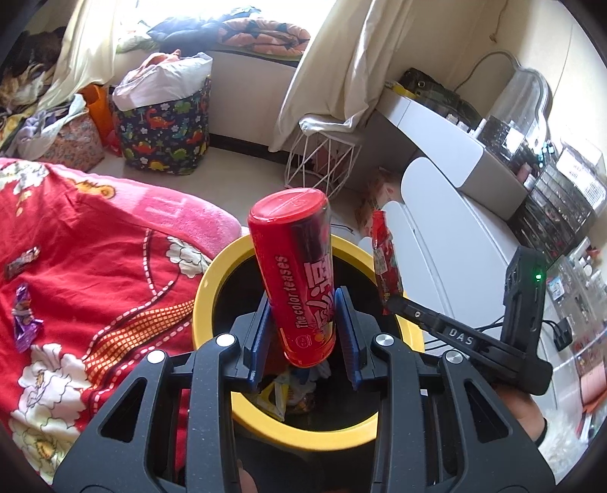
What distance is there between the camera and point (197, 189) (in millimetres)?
1082

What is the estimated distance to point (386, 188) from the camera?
42.06 inches

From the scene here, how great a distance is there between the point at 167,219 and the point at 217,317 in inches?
6.40

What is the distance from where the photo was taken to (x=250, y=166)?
4.449ft

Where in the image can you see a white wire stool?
(323,159)

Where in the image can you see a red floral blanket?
(95,272)

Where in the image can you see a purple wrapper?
(25, 322)

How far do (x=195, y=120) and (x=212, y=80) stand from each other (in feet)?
1.17

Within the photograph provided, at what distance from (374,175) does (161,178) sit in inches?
46.31

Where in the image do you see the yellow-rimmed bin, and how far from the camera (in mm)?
[205,288], 205 mm

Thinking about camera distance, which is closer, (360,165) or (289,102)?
(289,102)

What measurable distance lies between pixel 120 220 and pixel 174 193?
112 mm

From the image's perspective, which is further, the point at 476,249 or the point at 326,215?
the point at 476,249

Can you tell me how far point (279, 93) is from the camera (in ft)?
3.76

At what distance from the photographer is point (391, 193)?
1042 millimetres

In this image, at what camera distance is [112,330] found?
0.16 metres

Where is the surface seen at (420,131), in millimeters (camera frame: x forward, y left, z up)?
(686, -417, 390)

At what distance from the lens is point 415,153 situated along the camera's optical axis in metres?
1.31

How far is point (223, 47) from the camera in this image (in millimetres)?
920

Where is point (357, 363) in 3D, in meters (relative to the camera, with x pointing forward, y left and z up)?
(0.072, -0.019, -0.042)

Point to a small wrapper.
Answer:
(23, 261)

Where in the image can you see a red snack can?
(294, 272)

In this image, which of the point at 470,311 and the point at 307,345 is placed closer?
the point at 307,345
